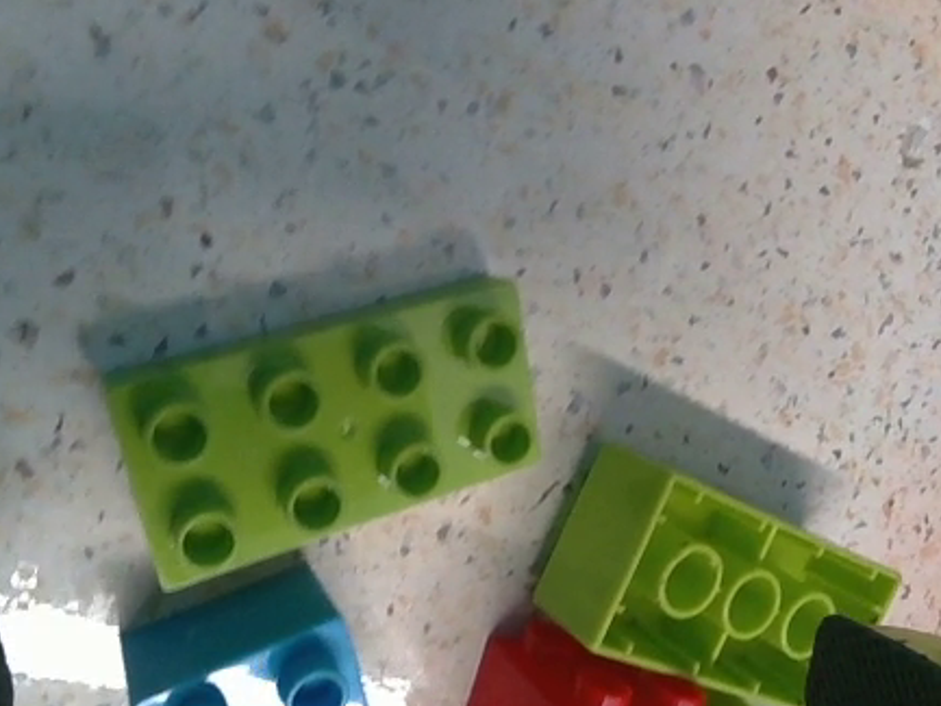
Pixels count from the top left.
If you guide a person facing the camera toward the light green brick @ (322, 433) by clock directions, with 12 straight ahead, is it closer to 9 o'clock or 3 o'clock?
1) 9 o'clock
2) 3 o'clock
2
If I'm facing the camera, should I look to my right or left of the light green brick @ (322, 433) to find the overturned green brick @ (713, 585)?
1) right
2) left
2
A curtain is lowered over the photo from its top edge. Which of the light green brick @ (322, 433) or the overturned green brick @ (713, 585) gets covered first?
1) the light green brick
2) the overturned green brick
1
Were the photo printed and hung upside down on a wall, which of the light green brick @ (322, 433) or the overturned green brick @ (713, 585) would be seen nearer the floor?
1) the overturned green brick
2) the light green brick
2
